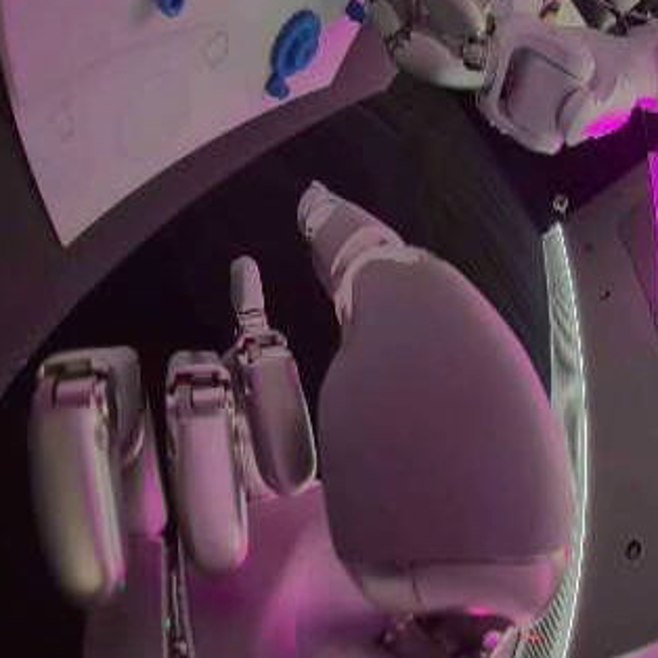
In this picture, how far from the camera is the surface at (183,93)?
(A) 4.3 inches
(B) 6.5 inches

(B)

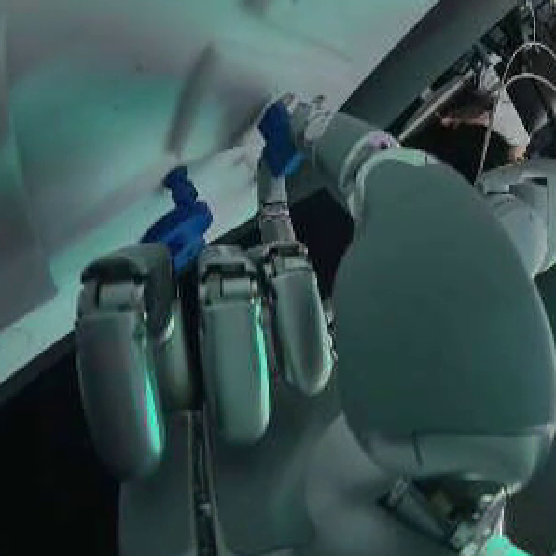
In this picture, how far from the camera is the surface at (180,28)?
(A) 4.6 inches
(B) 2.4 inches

(B)

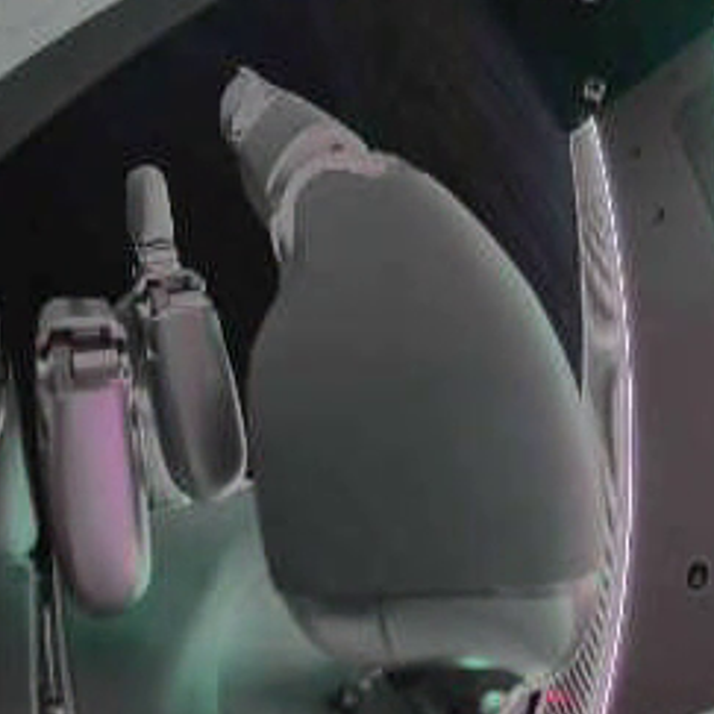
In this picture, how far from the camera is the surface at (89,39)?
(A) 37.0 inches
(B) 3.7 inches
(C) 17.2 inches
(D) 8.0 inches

(D)

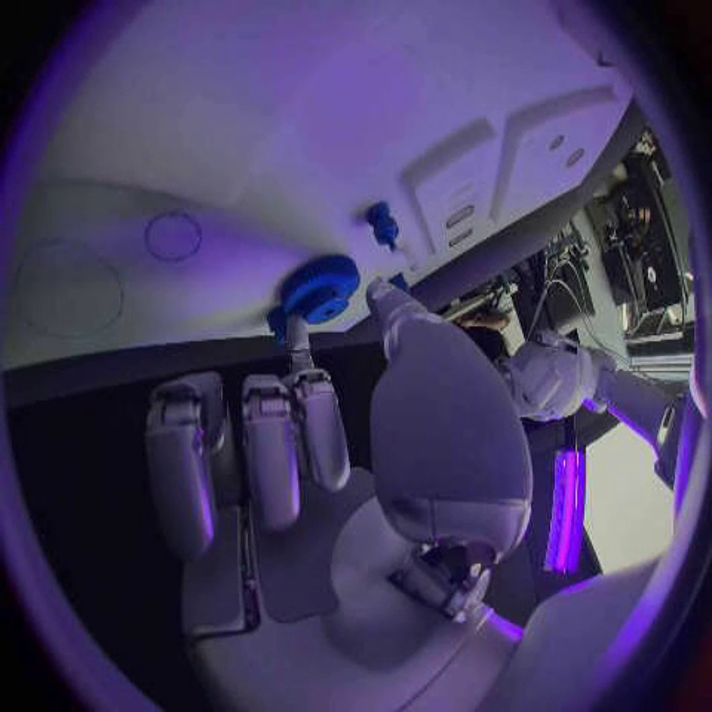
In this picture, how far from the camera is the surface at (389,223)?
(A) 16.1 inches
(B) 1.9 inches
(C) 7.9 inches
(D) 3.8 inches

(D)

